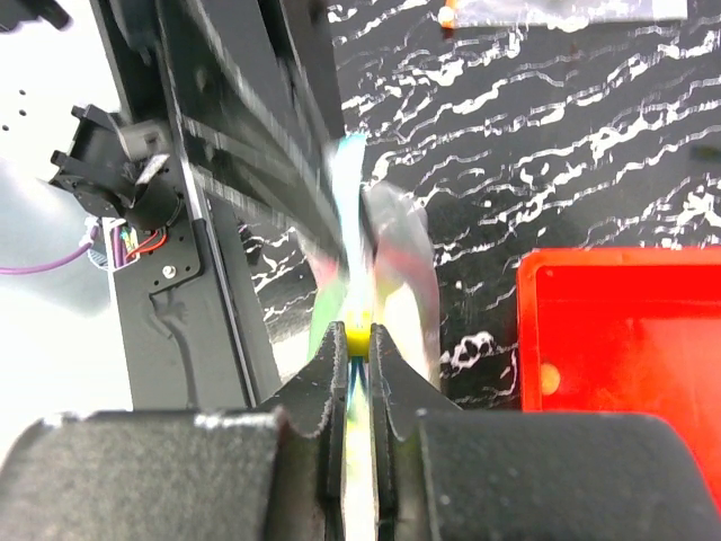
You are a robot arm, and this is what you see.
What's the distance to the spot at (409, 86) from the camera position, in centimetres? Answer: 51.2
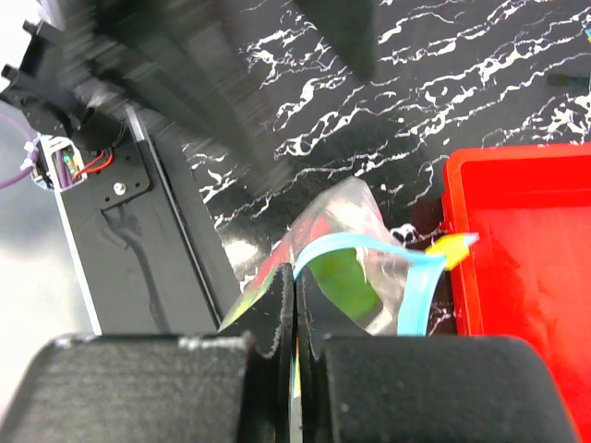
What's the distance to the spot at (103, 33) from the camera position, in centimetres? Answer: 11.5
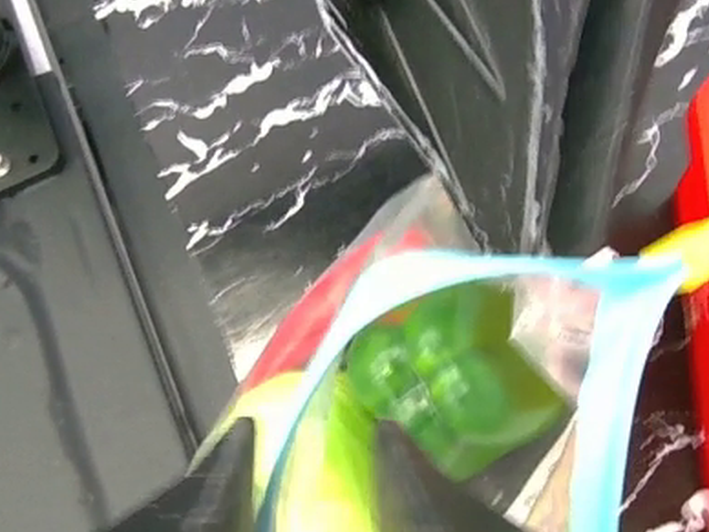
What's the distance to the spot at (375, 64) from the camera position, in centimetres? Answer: 17.1
